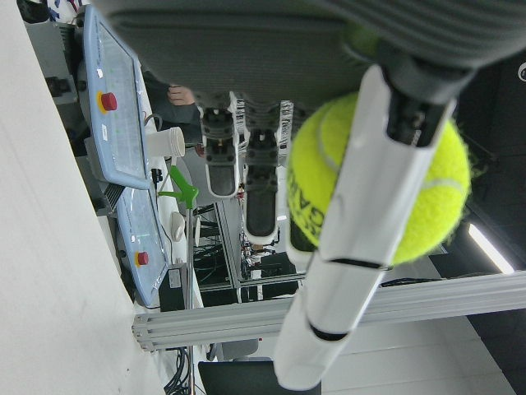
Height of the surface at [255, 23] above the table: 28.4 cm
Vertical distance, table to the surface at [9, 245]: 0.0 cm
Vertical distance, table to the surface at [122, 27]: 25.6 cm
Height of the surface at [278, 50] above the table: 28.8 cm
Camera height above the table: 28.6 cm
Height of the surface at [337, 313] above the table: 29.5 cm
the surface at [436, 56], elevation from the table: 31.3 cm
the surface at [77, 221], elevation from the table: 0.0 cm
